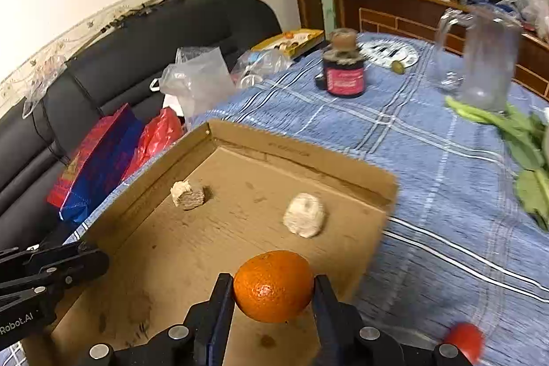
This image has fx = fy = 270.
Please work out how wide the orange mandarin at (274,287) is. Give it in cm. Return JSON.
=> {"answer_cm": 3.3}
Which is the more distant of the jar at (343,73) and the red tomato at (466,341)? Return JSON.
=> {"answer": "jar"}
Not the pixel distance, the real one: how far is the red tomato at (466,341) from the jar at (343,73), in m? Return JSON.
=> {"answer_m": 0.310}
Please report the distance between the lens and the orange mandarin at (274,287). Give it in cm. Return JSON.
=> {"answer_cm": 10.1}
